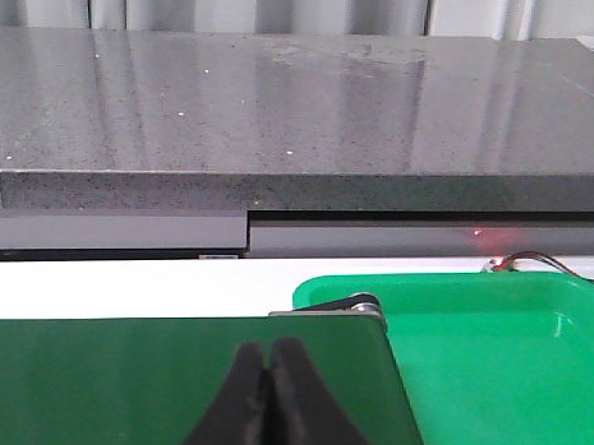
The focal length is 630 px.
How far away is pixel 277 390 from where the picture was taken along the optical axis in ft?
0.302

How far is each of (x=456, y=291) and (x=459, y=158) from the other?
147 millimetres

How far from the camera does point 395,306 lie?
53.9 centimetres

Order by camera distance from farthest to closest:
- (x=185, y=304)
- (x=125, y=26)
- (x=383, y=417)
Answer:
(x=125, y=26)
(x=185, y=304)
(x=383, y=417)

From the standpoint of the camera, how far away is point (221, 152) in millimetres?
607

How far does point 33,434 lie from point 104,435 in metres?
0.036

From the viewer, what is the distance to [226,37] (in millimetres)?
1049

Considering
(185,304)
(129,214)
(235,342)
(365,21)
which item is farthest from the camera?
(365,21)

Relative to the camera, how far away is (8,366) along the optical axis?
1.191ft

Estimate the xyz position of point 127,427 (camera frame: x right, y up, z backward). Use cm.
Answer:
(-8.9, -10.8, -32.9)

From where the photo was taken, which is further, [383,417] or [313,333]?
[313,333]

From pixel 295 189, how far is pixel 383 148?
0.116 meters

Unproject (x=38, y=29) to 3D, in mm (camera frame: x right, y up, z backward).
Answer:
(-429, 321, -1033)

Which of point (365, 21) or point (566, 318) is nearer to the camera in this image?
point (566, 318)

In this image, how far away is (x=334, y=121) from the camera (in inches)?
27.72

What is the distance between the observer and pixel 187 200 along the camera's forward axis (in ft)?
1.882

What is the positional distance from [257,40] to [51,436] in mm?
842

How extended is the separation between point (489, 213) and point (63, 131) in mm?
435

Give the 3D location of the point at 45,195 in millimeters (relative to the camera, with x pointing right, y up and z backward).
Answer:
(-225, 24, -555)

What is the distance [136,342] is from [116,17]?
814mm

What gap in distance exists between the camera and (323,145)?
0.635m

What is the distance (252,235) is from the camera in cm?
60.9
